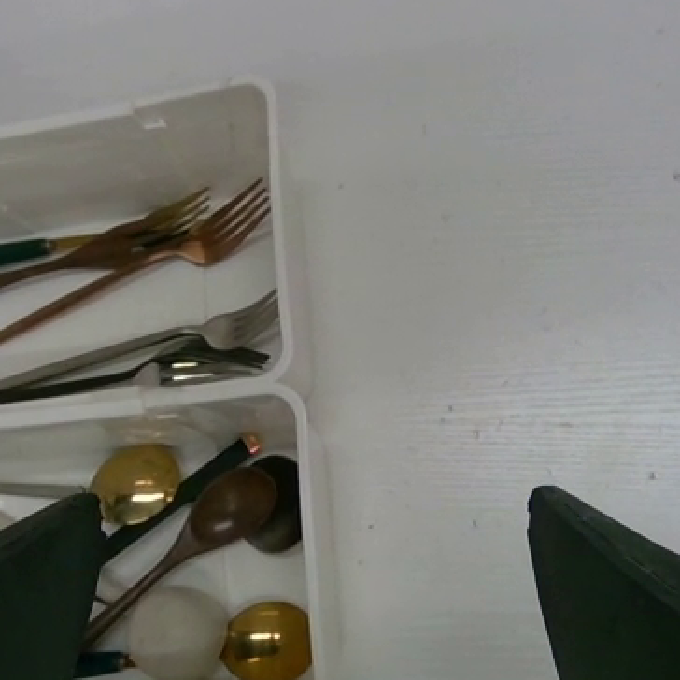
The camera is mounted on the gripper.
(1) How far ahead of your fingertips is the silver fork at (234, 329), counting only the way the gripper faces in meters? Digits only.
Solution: 0.202
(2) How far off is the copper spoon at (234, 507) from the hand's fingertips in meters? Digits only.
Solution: 0.212
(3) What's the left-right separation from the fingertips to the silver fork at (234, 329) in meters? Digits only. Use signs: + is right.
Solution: -0.049
